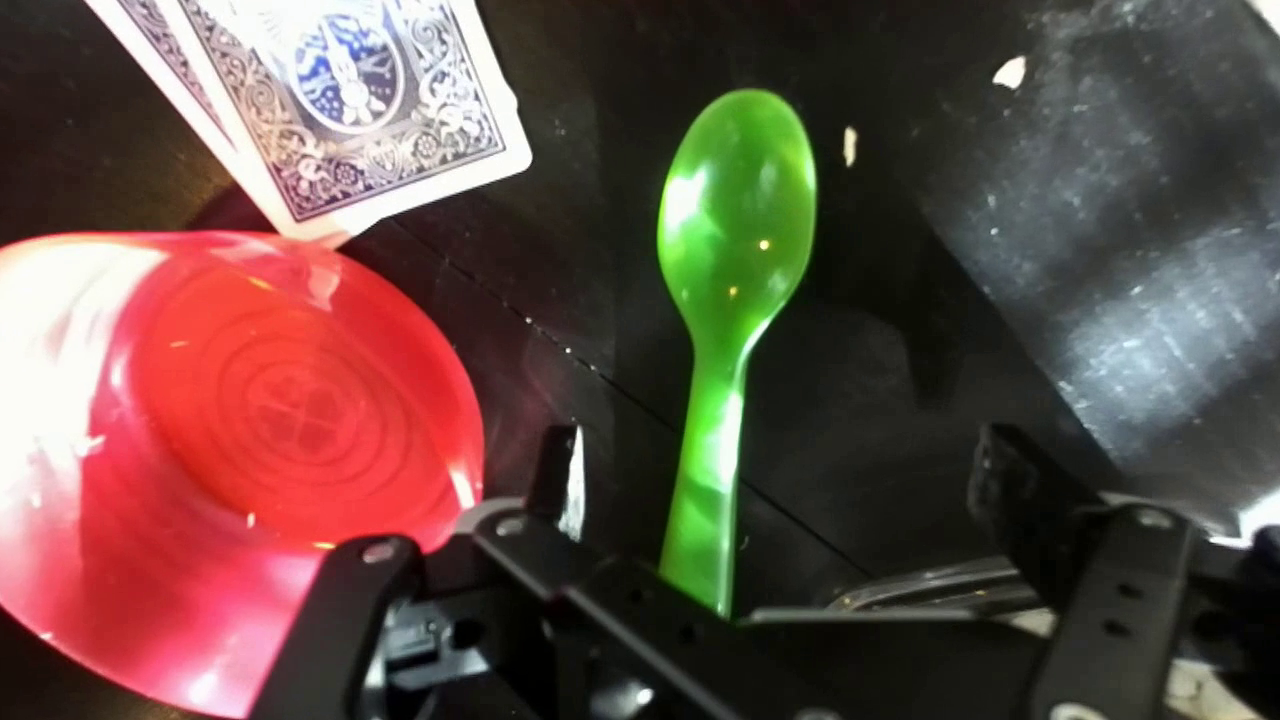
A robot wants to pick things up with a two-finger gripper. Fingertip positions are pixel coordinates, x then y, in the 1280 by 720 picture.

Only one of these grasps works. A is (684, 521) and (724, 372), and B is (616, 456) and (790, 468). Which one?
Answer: B

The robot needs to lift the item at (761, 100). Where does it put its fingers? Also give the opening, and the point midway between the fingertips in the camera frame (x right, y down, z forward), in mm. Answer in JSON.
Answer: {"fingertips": [[610, 353], [824, 376]], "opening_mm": 51, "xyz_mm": [17, 0, 174]}

